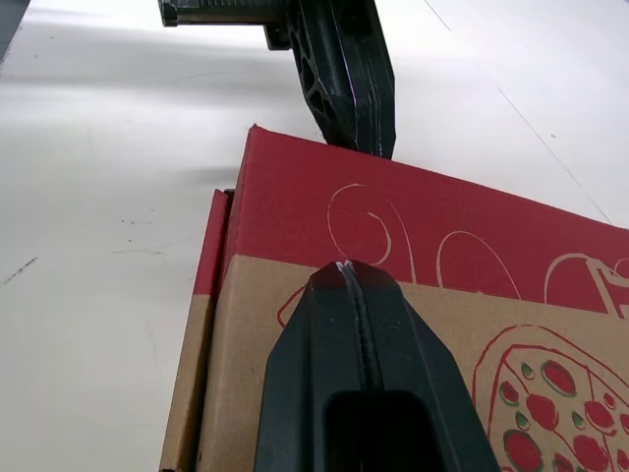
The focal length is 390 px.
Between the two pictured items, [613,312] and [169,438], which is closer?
[169,438]

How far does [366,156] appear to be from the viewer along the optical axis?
13.4 centimetres

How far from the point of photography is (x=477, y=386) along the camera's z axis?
0.339 ft

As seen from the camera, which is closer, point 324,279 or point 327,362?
point 327,362

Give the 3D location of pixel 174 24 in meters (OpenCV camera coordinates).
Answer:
(-0.053, -0.080, 0.142)

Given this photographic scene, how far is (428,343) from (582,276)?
0.111 metres

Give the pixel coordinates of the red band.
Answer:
(369,216)

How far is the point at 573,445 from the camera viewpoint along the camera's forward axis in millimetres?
103

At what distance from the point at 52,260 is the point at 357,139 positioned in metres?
0.139

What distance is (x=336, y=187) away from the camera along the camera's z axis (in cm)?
12.3

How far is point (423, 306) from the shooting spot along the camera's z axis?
111 mm

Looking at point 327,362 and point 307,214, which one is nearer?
point 327,362

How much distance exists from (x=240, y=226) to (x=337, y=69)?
0.068 metres

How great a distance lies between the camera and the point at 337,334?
6.5 cm

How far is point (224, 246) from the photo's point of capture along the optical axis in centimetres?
11.6

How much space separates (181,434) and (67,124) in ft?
0.668

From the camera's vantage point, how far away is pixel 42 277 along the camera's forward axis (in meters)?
0.160

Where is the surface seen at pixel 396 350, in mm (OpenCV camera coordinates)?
(13, 18, 63)
